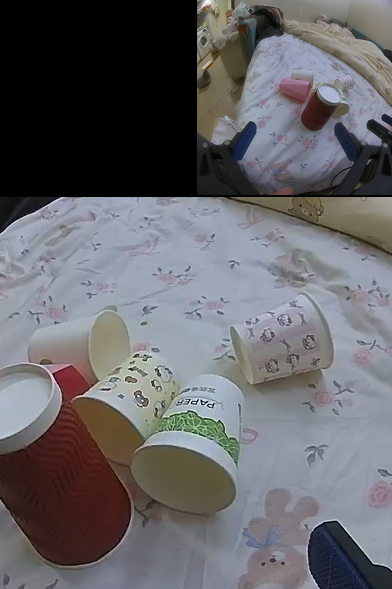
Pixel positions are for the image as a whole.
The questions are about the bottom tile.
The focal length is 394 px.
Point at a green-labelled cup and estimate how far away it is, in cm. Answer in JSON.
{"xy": [195, 450], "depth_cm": 22.9}
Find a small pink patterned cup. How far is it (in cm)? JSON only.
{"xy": [283, 346], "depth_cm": 29.4}
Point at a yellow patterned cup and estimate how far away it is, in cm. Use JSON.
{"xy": [128, 405], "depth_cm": 27.4}
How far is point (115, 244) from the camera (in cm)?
55.4
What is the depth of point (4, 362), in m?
0.421
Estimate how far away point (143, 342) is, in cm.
40.6
